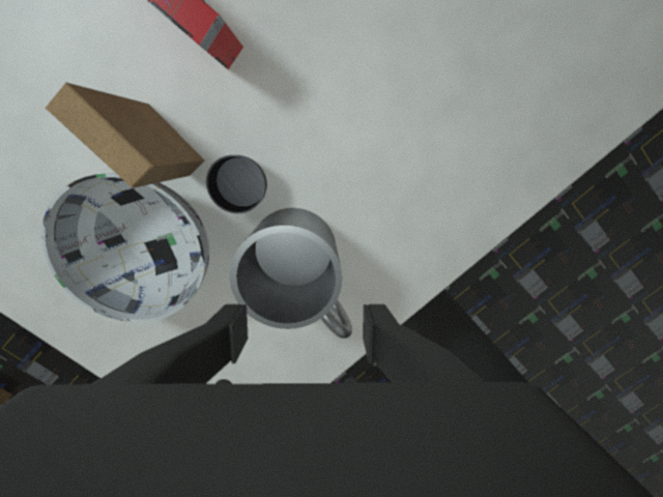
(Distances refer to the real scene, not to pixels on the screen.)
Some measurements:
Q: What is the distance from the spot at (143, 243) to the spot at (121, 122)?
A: 12cm.
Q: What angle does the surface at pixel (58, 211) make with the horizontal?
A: 85 degrees.
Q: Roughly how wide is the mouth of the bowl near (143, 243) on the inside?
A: 11cm.
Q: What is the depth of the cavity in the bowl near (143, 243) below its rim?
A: 5cm.
